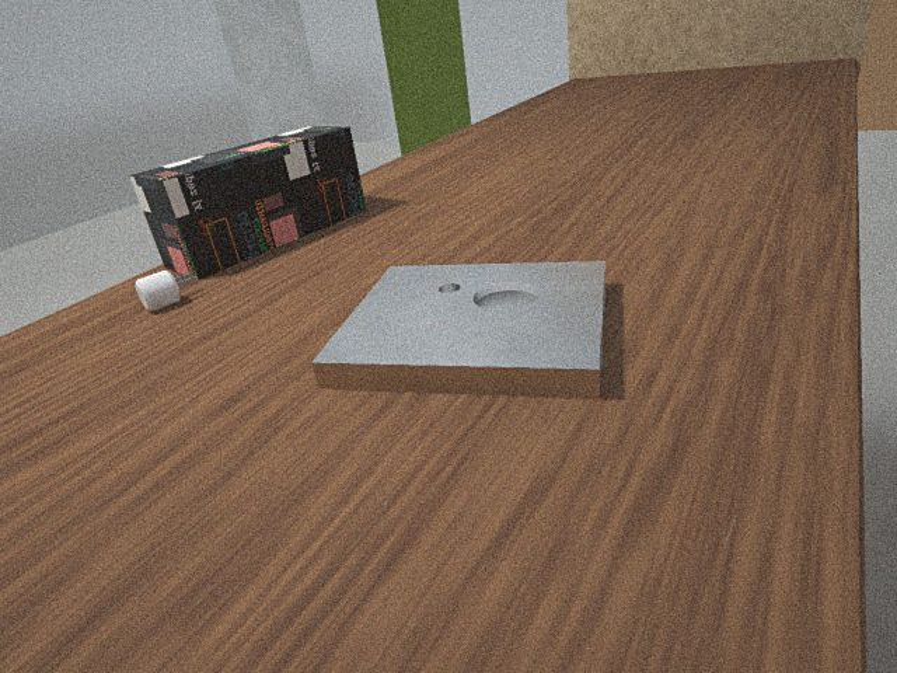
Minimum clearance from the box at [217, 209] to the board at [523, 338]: 18.5 centimeters
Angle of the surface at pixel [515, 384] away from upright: 0 degrees
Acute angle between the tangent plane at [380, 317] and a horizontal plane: 0 degrees
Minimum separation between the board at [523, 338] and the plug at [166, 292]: 17.1 centimeters
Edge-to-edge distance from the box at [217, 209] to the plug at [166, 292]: 2.5 centimeters
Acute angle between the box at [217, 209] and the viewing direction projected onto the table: 45 degrees
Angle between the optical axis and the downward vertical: 61 degrees
